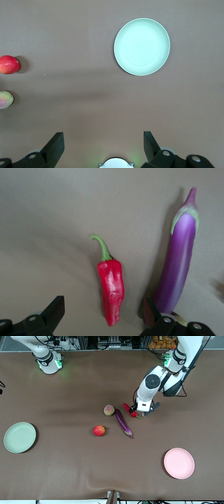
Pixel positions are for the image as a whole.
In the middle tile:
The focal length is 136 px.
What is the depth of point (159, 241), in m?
0.240
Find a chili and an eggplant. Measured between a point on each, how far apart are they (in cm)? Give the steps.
Chili: at (111, 291), depth ≈ 22.6 cm
Eggplant: at (176, 269), depth ≈ 22.2 cm
Difference in the image plane ≈ 11.3 cm
Depth difference = 22.6 - 22.2 = 0.4 cm
Total distance = √(difference in the image plane² + depth difference²) = √(11.3² + 0.4²) = 11.3 cm
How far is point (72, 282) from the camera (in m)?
0.259
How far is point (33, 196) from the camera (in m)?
0.221
